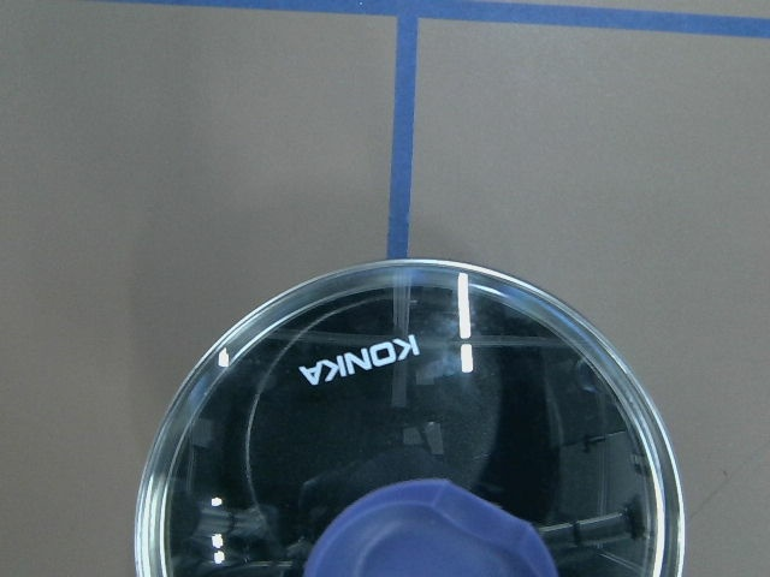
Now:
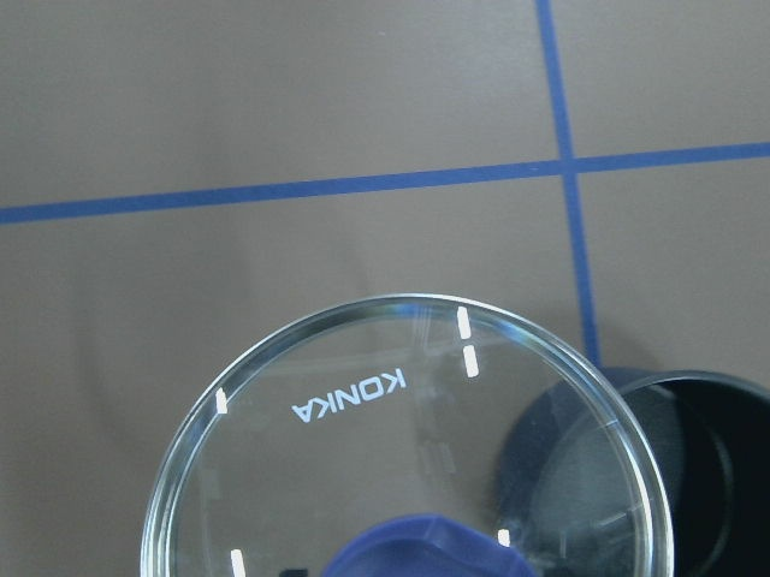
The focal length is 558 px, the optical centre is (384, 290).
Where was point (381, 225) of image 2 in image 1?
[135, 48]
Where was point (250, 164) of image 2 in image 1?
out of view
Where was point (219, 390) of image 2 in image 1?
moved
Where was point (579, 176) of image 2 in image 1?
[416, 20]
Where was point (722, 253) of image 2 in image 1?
[601, 154]
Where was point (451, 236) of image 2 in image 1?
[228, 76]
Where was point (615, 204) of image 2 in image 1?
[460, 66]
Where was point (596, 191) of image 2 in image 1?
[436, 45]
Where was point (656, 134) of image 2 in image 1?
out of view
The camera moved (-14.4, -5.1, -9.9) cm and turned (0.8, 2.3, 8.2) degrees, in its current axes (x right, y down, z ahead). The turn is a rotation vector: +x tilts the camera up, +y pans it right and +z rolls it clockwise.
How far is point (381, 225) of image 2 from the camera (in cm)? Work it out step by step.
Same point in image 1: (135, 48)
Lens distortion: small
Corrected for the turn = (135, 48) rotated by (-0.8, -2.3, -8.2) degrees = (77, 92)
Parallax in x = 77 − 381 = -304 px
Pixels from centre = 77 − 384 = -307 px
Depth = (focal length × move right − pixels from centre × move ahead) / parallax = (558 × (-14.4) − (-307) × (-9.9)) / (-304) = (-8035.2 − 3039.3) / (-304) = -11074.5 / (-304) = 36.4 cm
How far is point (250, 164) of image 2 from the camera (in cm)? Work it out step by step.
Same point in image 1: out of view, so can't triangulate
Depth by eye ≈ 35.9 cm
